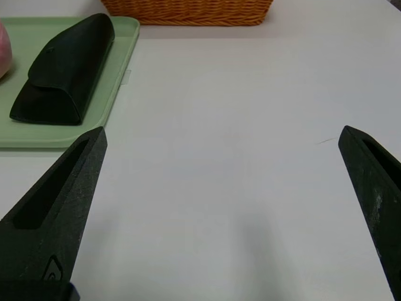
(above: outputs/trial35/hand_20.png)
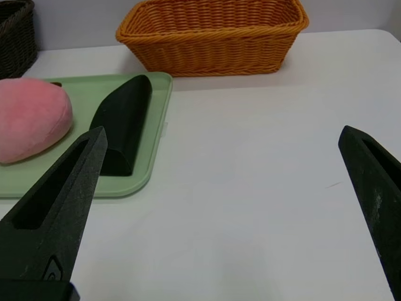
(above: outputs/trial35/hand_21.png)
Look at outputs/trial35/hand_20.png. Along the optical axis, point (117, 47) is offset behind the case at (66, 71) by 4.2in.
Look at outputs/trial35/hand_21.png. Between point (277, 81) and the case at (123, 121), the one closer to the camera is the case at (123, 121).
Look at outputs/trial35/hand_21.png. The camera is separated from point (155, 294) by 9.7in.
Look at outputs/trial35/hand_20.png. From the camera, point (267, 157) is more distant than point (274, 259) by 2.4in.
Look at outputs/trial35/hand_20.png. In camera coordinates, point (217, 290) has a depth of 6.9in.
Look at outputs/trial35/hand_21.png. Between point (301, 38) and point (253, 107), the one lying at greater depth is point (301, 38).
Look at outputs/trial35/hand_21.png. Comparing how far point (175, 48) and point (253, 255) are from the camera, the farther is point (175, 48).
